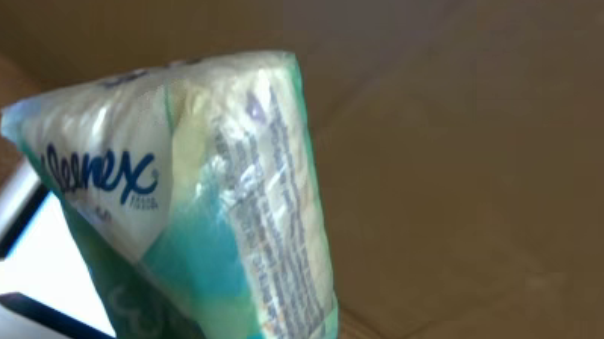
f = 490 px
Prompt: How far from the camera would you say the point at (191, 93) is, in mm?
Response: 66 millimetres

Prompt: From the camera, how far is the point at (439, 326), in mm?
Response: 313 millimetres

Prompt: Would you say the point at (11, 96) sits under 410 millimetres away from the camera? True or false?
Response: true

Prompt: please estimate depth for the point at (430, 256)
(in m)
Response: 0.278 metres

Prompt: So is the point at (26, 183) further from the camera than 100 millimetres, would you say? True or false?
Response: true

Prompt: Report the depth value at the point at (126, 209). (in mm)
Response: 67 millimetres

